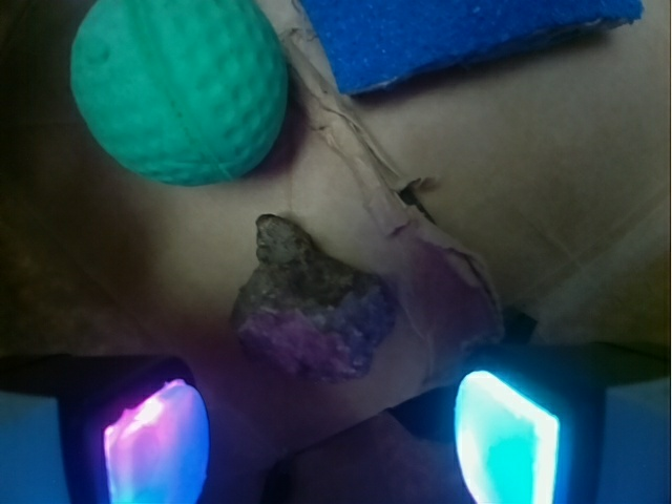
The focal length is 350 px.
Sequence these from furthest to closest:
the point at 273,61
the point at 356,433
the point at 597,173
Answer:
the point at 356,433, the point at 597,173, the point at 273,61

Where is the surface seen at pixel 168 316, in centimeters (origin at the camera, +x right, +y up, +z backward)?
(-4.6, -1.8, -10.5)

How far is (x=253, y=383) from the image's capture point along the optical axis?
0.356 feet

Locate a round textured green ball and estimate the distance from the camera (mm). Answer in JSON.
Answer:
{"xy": [180, 88], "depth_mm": 52}

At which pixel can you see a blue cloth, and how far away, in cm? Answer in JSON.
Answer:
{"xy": [462, 32], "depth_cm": 6.2}

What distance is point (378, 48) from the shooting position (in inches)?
2.54

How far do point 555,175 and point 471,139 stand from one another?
2.5cm

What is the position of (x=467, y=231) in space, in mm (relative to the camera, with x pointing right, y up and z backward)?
(40, 7, -93)

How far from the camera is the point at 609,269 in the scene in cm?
9.2

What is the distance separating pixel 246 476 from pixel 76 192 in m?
0.108

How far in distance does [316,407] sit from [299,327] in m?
0.053

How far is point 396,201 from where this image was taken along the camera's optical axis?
0.265 ft

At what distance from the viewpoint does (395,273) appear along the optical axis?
0.292 feet

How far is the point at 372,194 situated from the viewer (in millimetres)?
80

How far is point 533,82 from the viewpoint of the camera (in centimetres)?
8.1

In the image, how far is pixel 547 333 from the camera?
0.098m

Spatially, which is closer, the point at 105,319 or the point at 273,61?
the point at 273,61

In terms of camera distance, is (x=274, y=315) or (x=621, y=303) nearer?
(x=274, y=315)

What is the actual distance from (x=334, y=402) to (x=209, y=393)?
0.041m

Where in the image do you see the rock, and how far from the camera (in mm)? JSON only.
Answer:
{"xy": [313, 311], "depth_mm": 68}
